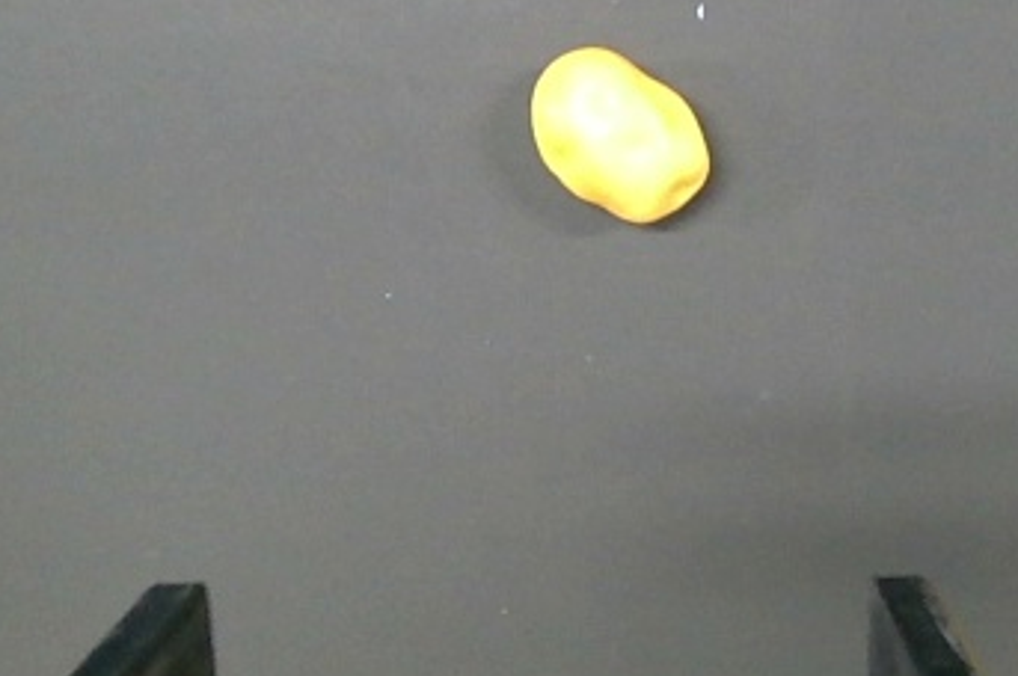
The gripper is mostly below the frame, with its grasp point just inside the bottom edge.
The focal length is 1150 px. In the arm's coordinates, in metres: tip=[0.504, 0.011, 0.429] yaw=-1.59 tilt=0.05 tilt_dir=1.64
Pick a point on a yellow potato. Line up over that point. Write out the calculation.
Yellow potato: at (618, 134)
Spot straight below the gripper: (640, 265)
Offset right in the picture ≈ -0.007 m
Offset up in the picture ≈ 0.069 m
Picture right, in the arm's axes = (cos(yaw), sin(yaw)) = (cos(-1.59), sin(-1.59)) = (-0.019, -1.000)
Picture up, in the arm's axes = (-sin(yaw), cos(yaw)) = (1.000, -0.019)
Move = offset right · picture right + offset up · picture up = -0.007 · (-0.019, -1.000) + 0.069 · (1.000, -0.019) = (0.069, 0.006) m
Target = tip + move = (0.504, 0.011) + (0.069, 0.006) = (0.573, 0.017) m
Distance to move = √(0.069² + 0.006²) = 0.069 m
Lined up already (within 0.02 m)? 0.069 ≥ 0.02, so no
